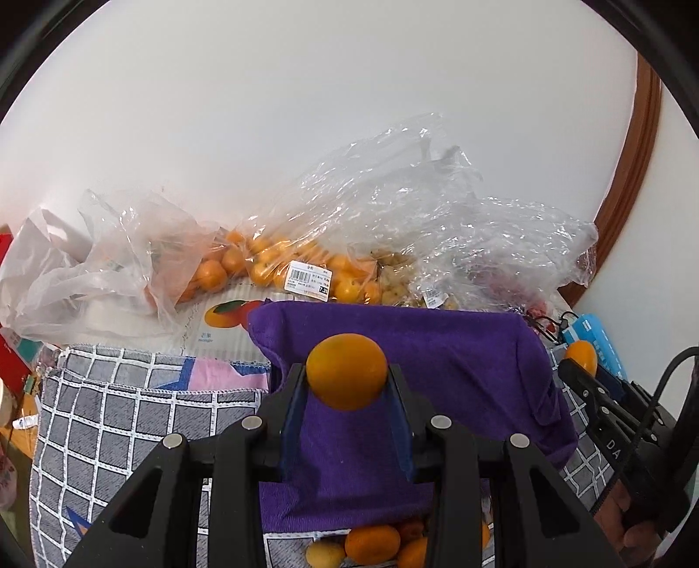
please estimate depth for point (x=486, y=336)
No need to be exact. Reply in plain English.
From where the picture was taken, point (x=486, y=336) is about 32 cm away.
Point (x=119, y=370) is how far from the camera? No need to be exact. Reply in plain English.
Looking through the camera, point (x=119, y=370) is about 20 cm away.
For the log: distance between point (x=386, y=425) and point (x=119, y=370)? No need to be exact. Reply in plain English.
Between point (x=386, y=425) and point (x=119, y=370), the distance is 28 cm.
Work out how far point (x=210, y=163) is from point (x=371, y=176). No need to be exact. Reply in plain English.
Measured in 3D, the distance from point (x=210, y=163) to point (x=371, y=176) is 21 cm.
is point (x=371, y=176) closer than 16 cm to the camera
Yes or no?
no
Give the depth of point (x=386, y=425) relative to the camera. No need to be exact. Reply in plain English.
From the lens, point (x=386, y=425) is about 23 cm away.
What's the z-distance of point (x=210, y=163) from the camera? No need to be exact. Reply in plain English.
The distance between the lens and point (x=210, y=163) is 29 cm.
Depth check: which is nearer the camera, point (x=435, y=426) or point (x=391, y=408)? Reply in plain English.
Looking at point (x=435, y=426) and point (x=391, y=408), the camera sits closer to point (x=435, y=426).
